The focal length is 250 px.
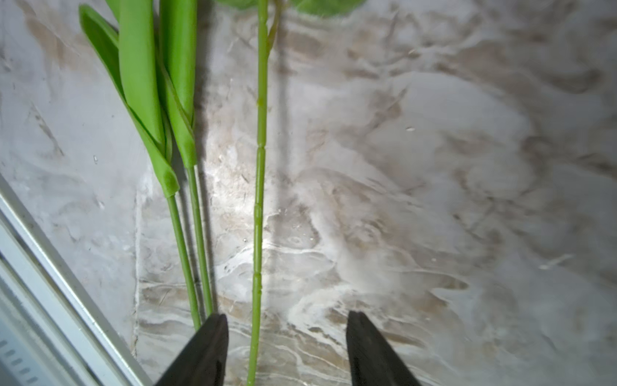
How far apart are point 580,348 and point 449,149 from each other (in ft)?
0.474

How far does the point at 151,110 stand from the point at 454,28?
6.32 inches

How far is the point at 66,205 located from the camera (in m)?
0.170

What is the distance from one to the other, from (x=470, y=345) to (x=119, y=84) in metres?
0.262

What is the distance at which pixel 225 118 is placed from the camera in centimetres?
14.4

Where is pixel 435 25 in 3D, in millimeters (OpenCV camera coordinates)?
(62, -77, 125)

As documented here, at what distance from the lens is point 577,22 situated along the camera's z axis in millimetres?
122

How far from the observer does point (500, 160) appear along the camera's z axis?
14.1cm

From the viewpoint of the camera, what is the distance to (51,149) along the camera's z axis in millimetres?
158

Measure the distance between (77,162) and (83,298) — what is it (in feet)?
0.361

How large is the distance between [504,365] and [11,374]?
0.422 m

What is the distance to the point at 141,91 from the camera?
0.123 metres

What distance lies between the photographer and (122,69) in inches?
4.60

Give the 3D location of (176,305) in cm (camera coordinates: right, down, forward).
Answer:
(-10.3, 8.1, 18.7)

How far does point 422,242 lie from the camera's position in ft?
0.516

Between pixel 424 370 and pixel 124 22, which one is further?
pixel 424 370

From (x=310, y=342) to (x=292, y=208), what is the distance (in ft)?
0.320

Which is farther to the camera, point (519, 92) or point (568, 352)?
point (568, 352)

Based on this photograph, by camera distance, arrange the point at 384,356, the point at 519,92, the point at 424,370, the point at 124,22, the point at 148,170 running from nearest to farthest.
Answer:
1. the point at 384,356
2. the point at 124,22
3. the point at 519,92
4. the point at 148,170
5. the point at 424,370

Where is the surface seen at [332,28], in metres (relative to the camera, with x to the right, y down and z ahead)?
(0.012, -0.080, 0.128)

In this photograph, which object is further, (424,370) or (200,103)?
(424,370)

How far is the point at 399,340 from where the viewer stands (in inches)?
7.03

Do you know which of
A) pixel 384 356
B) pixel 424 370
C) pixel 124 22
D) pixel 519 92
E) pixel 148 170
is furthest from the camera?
pixel 424 370
